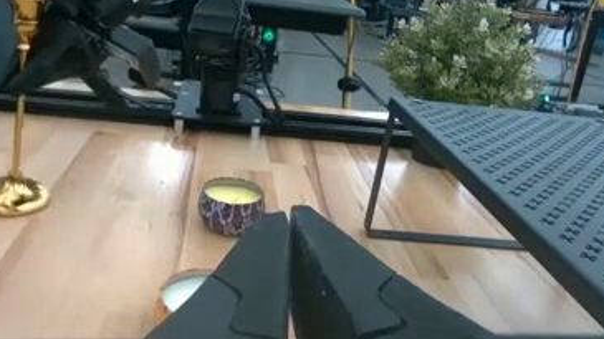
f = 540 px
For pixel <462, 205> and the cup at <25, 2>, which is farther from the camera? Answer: pixel <462, 205>
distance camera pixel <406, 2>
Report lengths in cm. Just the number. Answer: 524.3
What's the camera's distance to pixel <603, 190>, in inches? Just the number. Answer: 13.6
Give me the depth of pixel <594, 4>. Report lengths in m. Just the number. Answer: 4.300
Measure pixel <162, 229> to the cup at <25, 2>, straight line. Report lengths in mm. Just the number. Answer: 234
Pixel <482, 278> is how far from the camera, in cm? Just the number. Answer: 49.5
